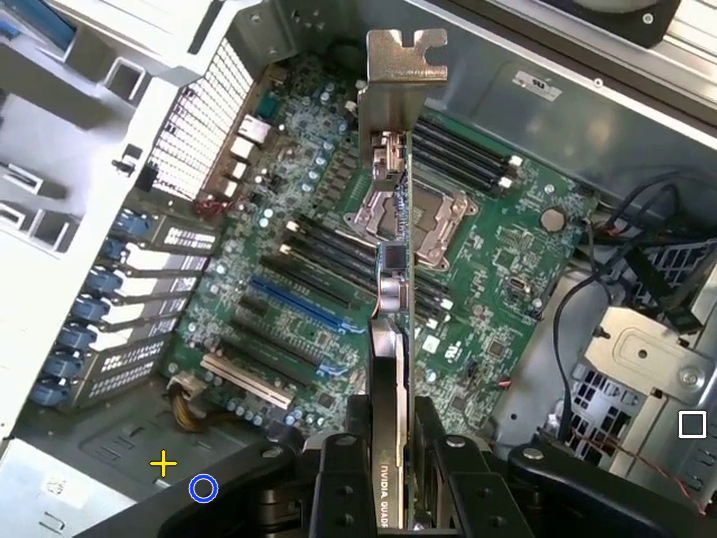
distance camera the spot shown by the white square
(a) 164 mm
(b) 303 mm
b
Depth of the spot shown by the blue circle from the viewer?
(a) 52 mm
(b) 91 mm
b
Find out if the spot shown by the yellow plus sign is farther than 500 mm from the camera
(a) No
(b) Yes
a
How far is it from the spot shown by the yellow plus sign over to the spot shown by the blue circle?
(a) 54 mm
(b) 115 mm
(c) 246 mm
c
